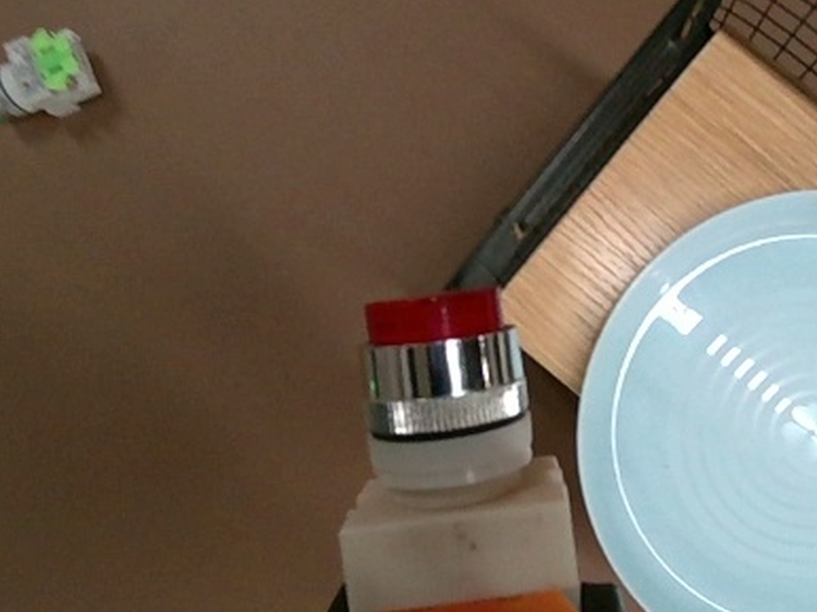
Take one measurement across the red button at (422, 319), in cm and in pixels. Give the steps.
Actual size ≈ 2.2 cm
Opposite edges: (367, 326), (501, 309)
Size in pixels = √((501 - 367)² + (326 - 309)²) = 135 px
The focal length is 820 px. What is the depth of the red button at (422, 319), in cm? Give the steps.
Depth = focal length · actual size / size in pixels = 820 · 2.2 / 135 = 13.4 cm
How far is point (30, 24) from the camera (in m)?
0.487
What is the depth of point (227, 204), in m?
0.485
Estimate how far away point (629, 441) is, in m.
0.309
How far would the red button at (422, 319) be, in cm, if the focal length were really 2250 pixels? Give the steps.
Depth = focal length · actual size / size in pixels = 2250 · 2.2 / 135 = 36.7 cm
